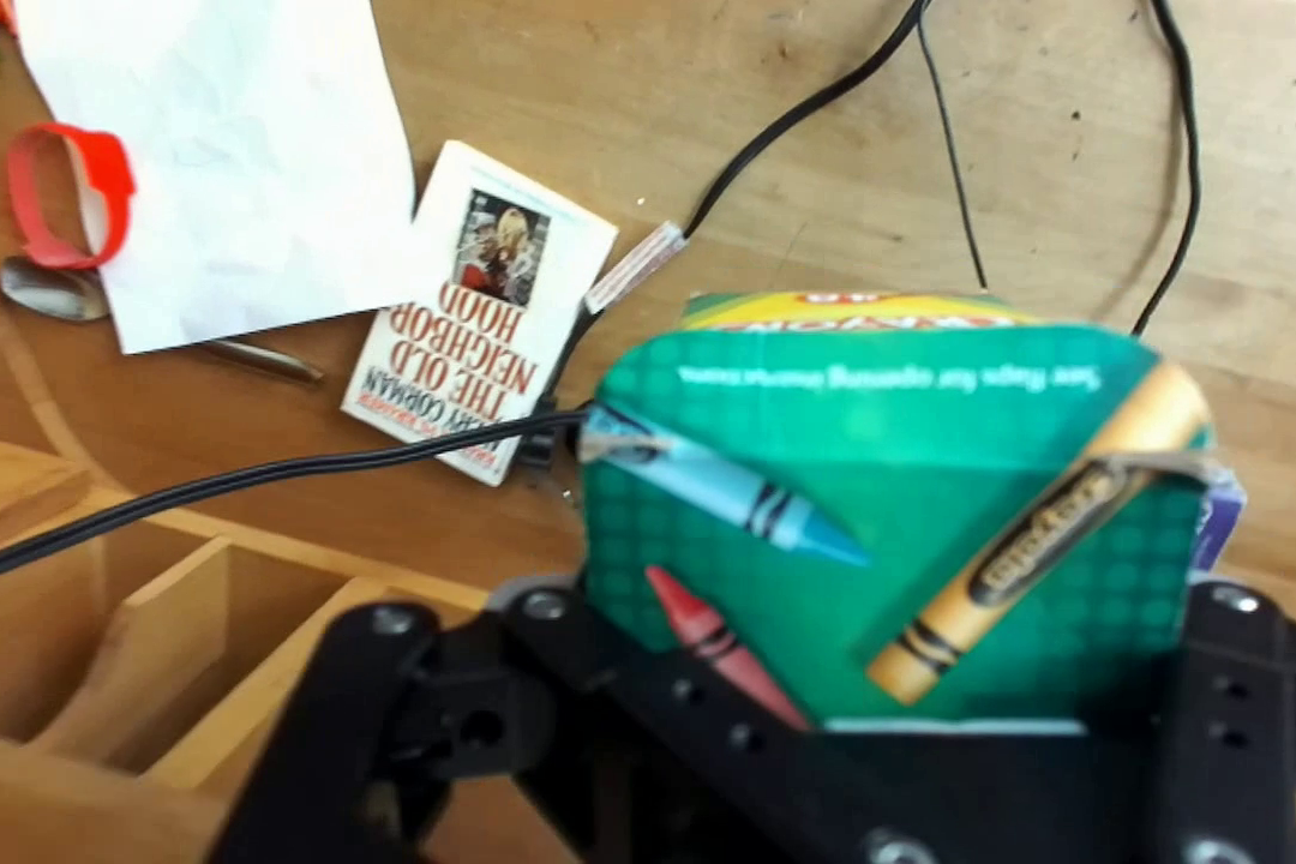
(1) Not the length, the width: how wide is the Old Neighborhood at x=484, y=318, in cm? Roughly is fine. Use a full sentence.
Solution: To grasp the Old Neighborhood at x=484, y=318, the gripper must open about 9 centimetres.
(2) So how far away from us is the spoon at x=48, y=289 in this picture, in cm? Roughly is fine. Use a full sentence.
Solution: Relative to the camera, the spoon at x=48, y=289 sits at a depth of 55 centimetres.
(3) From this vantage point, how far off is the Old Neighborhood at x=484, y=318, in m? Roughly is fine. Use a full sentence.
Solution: From the lens, the Old Neighborhood at x=484, y=318 is about 0.51 metres away.
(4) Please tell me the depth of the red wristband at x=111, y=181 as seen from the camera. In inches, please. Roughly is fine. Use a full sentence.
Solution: The distance from the camera to the red wristband at x=111, y=181 is 20 inches.
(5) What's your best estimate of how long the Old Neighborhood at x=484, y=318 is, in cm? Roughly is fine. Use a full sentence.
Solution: Judging from the image, the Old Neighborhood at x=484, y=318 is about 17 centimetres long.
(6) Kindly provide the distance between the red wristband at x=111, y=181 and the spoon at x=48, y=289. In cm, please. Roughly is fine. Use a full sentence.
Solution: From the red wristband at x=111, y=181 to the spoon at x=48, y=289 it is 9 centimetres.
